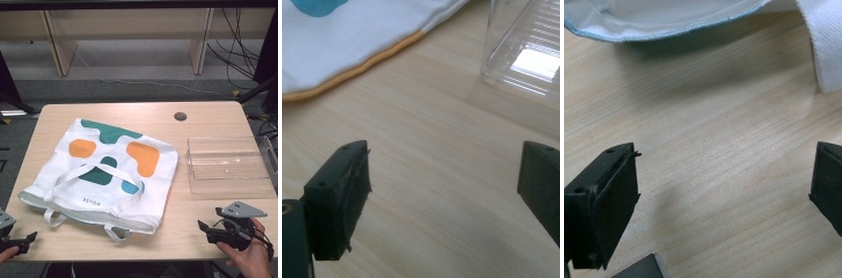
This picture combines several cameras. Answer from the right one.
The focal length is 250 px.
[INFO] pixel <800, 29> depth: 153 mm.
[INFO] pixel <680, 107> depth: 145 mm.
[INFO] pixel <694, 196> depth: 123 mm.
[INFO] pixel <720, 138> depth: 133 mm.
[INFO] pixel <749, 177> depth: 123 mm.
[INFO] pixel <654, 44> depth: 167 mm.
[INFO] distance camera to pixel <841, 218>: 79 mm.
